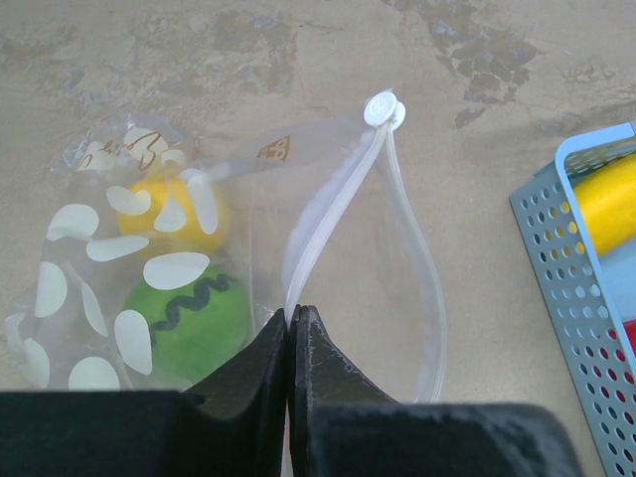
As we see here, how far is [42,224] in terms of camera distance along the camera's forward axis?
1.094 feet

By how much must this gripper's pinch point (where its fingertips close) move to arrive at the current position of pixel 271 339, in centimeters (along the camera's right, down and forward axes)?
(-0.5, 0.0, -4.1)

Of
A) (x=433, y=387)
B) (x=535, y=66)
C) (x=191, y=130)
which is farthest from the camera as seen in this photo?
(x=535, y=66)

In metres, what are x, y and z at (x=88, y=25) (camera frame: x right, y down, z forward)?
(-0.198, -0.185, 0.369)

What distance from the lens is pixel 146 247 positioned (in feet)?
0.788

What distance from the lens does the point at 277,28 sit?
0.382m

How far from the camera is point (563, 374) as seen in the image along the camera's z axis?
1.120 ft

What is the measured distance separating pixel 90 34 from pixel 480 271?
389 mm

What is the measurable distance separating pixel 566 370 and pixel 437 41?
307mm

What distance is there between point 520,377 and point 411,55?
11.50 inches

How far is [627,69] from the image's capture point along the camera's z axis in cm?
40.1

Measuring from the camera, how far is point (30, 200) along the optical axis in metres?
0.336

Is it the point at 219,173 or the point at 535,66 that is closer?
the point at 219,173

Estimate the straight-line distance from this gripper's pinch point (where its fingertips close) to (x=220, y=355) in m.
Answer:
0.124

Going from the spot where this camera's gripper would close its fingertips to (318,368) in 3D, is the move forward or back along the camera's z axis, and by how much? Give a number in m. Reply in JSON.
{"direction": "back", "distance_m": 0.059}

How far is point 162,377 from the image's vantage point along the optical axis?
0.244 metres

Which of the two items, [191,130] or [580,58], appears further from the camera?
[580,58]

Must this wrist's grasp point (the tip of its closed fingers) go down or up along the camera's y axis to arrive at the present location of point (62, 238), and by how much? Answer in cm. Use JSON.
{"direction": "up", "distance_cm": 2.5}

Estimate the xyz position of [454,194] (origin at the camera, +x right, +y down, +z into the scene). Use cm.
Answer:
(11.7, -3.8, 36.4)

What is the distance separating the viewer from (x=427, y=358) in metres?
0.336

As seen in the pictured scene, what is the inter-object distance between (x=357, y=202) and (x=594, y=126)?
0.770ft

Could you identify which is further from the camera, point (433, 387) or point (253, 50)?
point (253, 50)

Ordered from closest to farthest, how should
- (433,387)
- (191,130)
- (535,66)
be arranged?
(433,387) → (191,130) → (535,66)

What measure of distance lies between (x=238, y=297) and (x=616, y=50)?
1.388 feet

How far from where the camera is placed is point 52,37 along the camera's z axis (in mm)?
364

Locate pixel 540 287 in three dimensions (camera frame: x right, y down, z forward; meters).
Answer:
(0.184, 0.041, 0.350)

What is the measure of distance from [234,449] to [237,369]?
4.4 centimetres
